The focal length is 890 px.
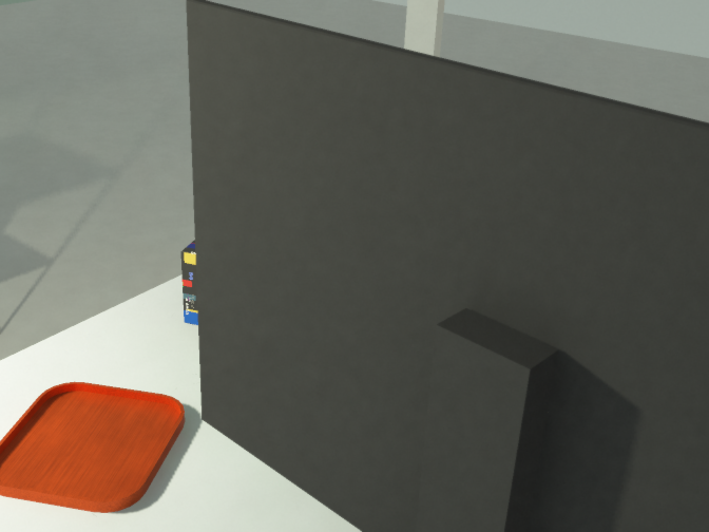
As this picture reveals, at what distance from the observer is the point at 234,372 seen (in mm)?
636

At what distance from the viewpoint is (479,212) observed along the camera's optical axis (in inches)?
17.36

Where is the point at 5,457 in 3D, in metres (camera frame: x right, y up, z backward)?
(-0.300, -0.165, -0.760)

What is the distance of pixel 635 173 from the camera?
1.241 ft

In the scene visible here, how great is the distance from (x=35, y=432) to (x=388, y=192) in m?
0.476

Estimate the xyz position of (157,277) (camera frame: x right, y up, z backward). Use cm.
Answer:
(-52.5, -3.0, -236.7)

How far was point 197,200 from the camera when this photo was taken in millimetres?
602

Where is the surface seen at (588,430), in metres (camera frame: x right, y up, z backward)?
(0.113, -0.080, -0.436)

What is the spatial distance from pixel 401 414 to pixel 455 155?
0.548 feet

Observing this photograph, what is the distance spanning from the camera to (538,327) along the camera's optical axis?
0.438 metres

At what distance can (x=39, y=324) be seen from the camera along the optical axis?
2122 millimetres

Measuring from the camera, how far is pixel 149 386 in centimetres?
86.9

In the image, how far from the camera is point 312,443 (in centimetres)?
59.7

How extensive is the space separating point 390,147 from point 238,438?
28.9cm

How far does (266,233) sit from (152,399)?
34.3 cm

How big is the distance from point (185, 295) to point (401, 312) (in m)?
0.509

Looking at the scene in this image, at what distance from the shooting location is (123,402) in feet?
2.752

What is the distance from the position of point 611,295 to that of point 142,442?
509 millimetres
